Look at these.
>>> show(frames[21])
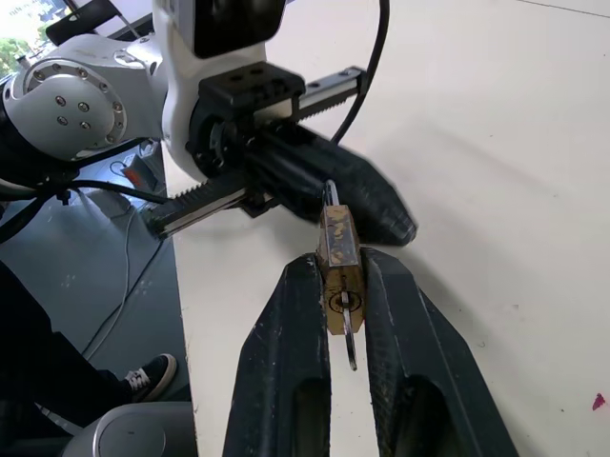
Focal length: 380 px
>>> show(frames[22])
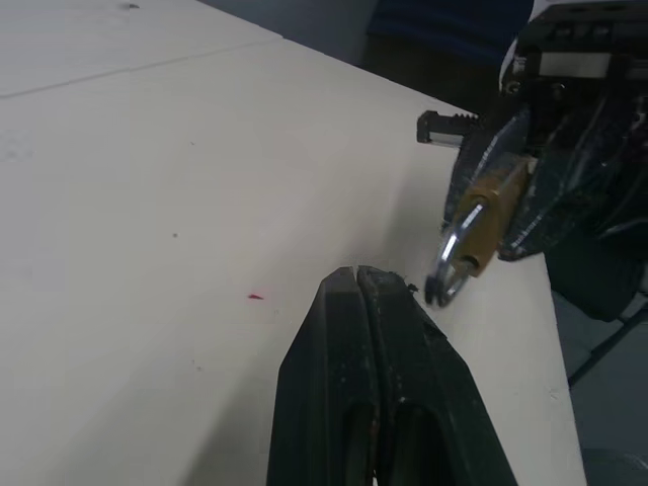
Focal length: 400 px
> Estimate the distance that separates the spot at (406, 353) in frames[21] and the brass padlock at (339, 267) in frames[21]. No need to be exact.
Looks like 0.03 m.
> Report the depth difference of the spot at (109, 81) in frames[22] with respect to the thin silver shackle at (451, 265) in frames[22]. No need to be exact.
by 0.22 m
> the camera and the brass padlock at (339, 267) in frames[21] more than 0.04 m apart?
Yes
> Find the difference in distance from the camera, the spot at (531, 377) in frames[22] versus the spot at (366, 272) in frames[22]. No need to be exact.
Estimated 0.11 m.
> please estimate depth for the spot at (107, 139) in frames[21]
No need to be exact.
Roughly 0.22 m from the viewpoint.
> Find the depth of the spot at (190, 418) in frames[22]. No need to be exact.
Estimated at 0.14 m.
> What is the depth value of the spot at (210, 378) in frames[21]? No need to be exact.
Close to 0.21 m.
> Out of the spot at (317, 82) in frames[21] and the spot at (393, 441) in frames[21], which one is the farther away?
The spot at (317, 82) in frames[21] is the more distant one.
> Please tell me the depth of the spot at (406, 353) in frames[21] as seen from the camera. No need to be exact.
About 0.06 m.
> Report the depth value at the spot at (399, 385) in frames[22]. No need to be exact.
About 0.06 m from the camera.
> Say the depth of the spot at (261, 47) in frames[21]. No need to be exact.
Depth: 0.16 m.
